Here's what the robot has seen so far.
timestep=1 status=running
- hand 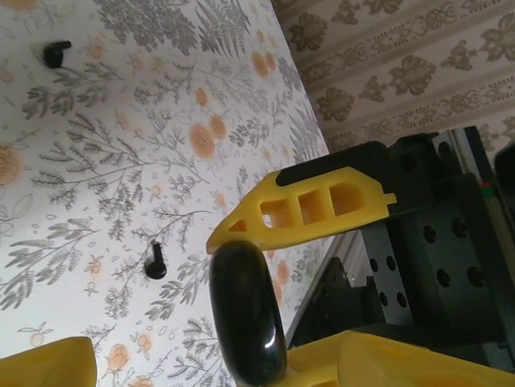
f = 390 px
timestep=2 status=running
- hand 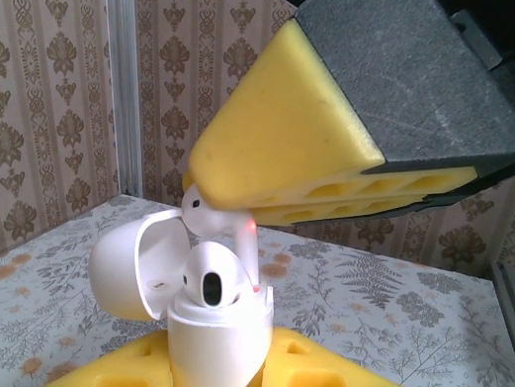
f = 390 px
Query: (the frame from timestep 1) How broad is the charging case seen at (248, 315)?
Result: 0.020 meters wide.
